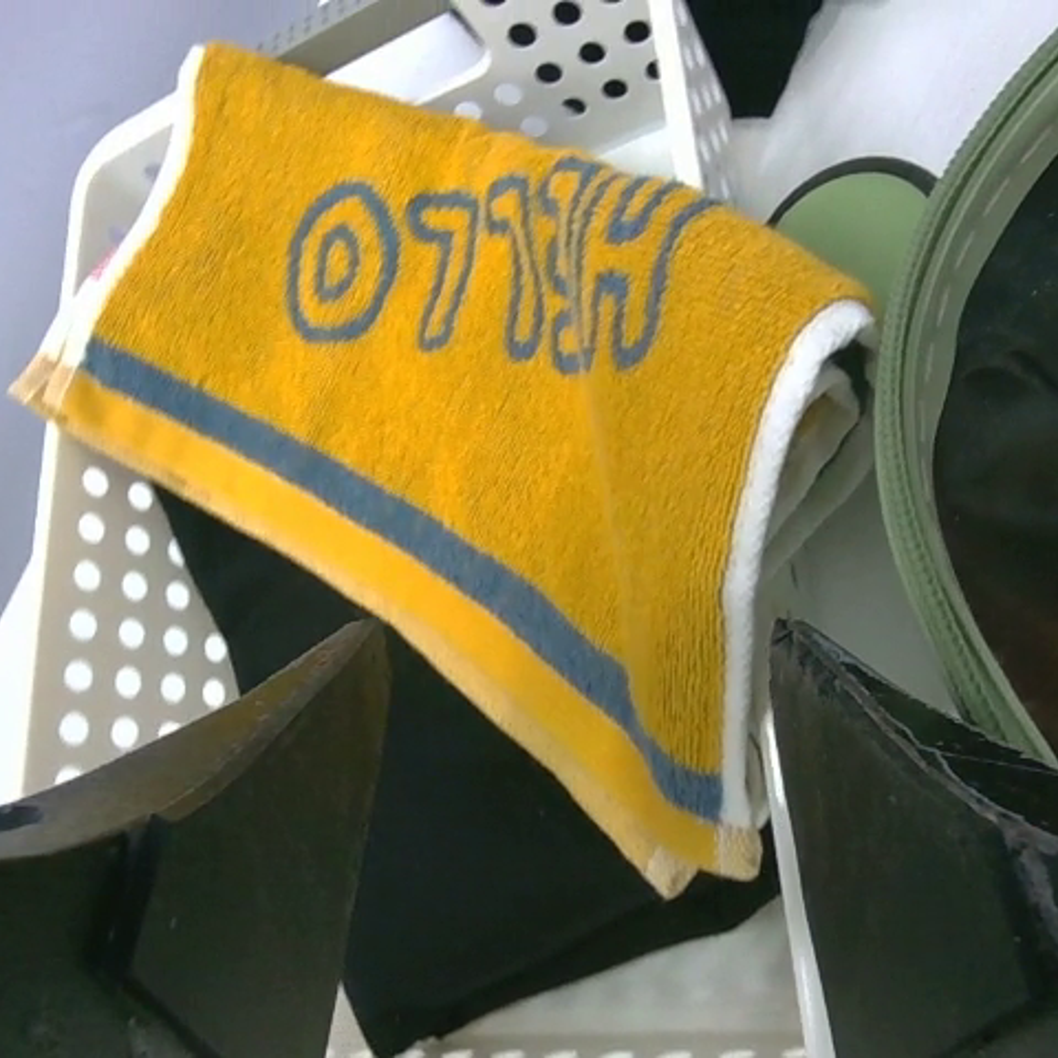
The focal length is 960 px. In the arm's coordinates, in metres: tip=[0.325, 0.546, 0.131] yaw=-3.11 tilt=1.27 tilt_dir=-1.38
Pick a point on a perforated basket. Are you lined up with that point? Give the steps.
Perforated basket: at (580, 71)
Where the gripper would land if lowered vertically: (646, 671)
Offset right in the picture ≈ -0.035 m
Offset up in the picture ≈ 0.192 m
Picture right, in the arm's axes = (cos(yaw), sin(yaw)) = (cos(-3.11), sin(-3.11)) = (-1.000, -0.032)
Picture up, in the arm's axes = (-sin(yaw), cos(yaw)) = (0.032, -1.000)
Move = offset right × picture right + offset up × picture up = -0.035 × (-1.000, -0.032) + 0.192 × (0.032, -1.000) = (0.041, -0.191) m
New position = tip + move = (0.325, 0.546) + (0.041, -0.191) = (0.366, 0.355) m
Distance to move = √(0.041² + (-0.191)²) = 0.195 m
Lined up (within 0.02 m)? 0.195 ≥ 0.02, so no
